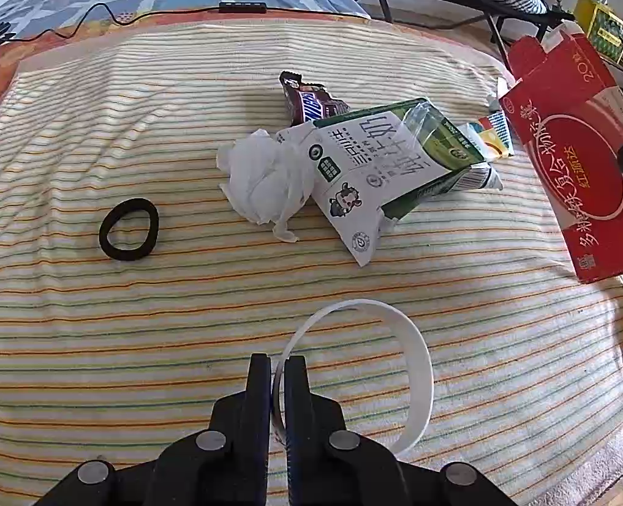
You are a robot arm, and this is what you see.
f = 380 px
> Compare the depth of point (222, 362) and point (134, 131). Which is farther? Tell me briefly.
Probably point (134, 131).
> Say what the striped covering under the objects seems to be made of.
Woven fabric
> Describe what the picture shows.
A black two-fingered gripper is at a white ring on a striped cloth, with a black band, a crumpled white tissue, snack wrappers and a red box further back.
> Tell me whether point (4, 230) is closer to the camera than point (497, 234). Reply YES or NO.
YES
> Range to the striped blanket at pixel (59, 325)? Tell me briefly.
15.6 centimeters or so.
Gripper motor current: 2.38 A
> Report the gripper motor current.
The gripper motor current is 2.38 A.
